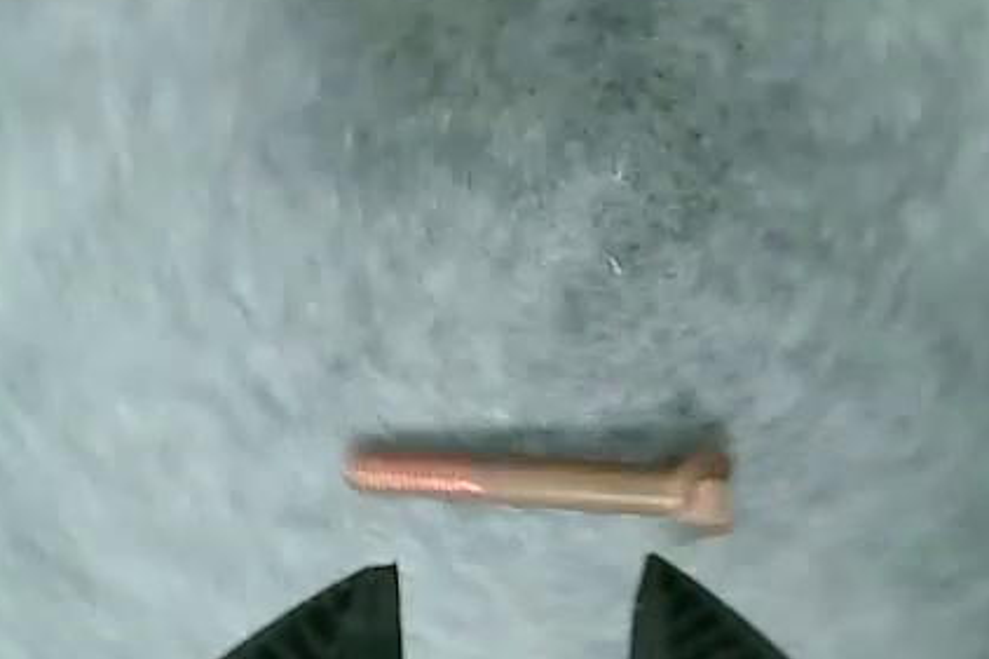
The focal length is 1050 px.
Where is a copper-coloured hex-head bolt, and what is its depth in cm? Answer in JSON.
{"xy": [692, 491], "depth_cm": 20.4}
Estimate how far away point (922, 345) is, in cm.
19.5
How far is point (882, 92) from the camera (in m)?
0.187
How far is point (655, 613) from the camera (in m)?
0.120
